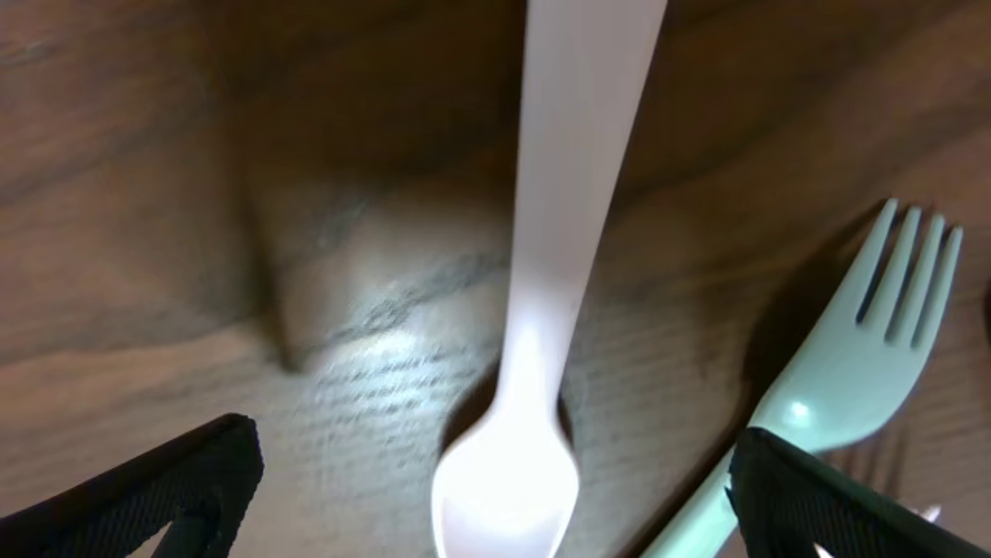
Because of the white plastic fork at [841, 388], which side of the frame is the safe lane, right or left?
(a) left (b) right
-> a
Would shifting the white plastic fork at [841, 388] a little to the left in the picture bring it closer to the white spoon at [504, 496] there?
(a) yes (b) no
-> a
